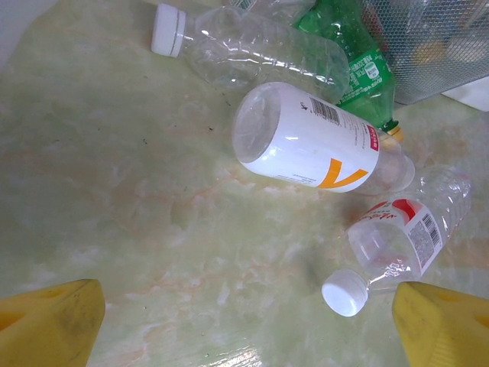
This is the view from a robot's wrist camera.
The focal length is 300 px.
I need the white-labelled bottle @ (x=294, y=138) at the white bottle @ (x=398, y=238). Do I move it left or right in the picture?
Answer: right
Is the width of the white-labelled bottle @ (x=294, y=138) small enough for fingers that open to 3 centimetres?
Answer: no
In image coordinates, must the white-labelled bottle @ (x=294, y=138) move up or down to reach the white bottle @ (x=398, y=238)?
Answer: down
